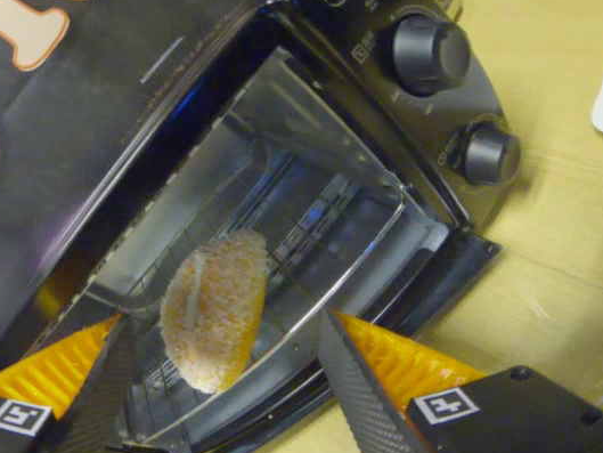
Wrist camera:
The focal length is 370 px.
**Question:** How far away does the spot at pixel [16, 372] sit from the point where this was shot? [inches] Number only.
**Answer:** 3.2

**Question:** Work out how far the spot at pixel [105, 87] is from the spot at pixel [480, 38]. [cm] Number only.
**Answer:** 53.4

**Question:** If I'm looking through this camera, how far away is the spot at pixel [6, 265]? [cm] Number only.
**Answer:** 55.4

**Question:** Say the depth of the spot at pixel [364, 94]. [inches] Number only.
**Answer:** 5.1

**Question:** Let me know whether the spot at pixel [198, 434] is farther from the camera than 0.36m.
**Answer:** nope

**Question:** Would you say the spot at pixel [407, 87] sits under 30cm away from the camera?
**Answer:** yep

